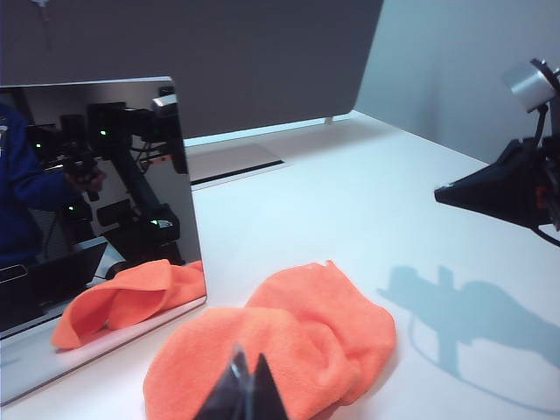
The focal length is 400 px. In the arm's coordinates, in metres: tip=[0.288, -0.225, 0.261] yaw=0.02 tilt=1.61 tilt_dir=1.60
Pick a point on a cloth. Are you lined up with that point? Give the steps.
Cloth: at (297, 342)
Where the gripper would land, going straight down: below the image
Error right in the image ≈ 0.036 m
Error up in the image ≈ 0.183 m
Image right, in the arm's axes = (cos(yaw), sin(yaw)) = (cos(0.02), sin(0.02)) = (1.000, 0.020)
Image up, in the arm's axes = (-sin(yaw), cos(yaw)) = (-0.020, 1.000)
Move = error right · image right + error up · image up = 0.036 · (1.000, 0.020) + 0.183 · (-0.020, 1.000) = (0.032, 0.184) m
Target = tip + move = (0.288, -0.225) + (0.032, 0.184) = (0.320, -0.041) m
Distance to move = √(0.032² + 0.184²) = 0.187 m
Lined up (within 0.02 m)? 0.187 ≥ 0.02, so no
